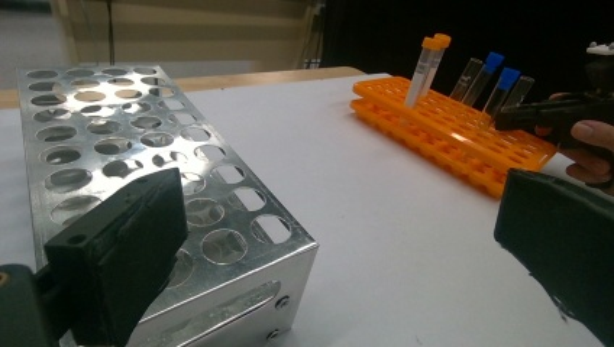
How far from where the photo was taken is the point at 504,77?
0.322m

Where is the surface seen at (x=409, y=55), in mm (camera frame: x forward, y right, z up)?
(1326, 433, 499)

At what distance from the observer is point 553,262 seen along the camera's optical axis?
7.5cm

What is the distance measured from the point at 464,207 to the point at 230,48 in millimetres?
1618

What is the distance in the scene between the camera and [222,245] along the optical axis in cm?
13.8

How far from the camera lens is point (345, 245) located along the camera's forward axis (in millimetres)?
252

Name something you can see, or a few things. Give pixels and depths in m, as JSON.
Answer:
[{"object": "orange rack", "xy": [465, 145], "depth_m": 0.348}, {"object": "metal rack", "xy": [109, 145], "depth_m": 0.178}]

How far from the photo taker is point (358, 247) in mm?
252

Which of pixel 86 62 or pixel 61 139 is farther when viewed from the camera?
pixel 86 62

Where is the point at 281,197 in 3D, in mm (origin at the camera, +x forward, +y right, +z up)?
(286, -23, -22)

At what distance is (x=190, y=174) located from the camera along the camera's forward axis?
174mm

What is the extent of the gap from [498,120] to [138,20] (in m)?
1.486

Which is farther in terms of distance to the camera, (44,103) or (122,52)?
(122,52)

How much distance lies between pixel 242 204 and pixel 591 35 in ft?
3.654

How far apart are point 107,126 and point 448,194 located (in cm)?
31.9

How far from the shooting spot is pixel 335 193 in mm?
307

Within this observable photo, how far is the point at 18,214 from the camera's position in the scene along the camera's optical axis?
0.723 feet

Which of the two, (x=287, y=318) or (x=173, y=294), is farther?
(x=287, y=318)
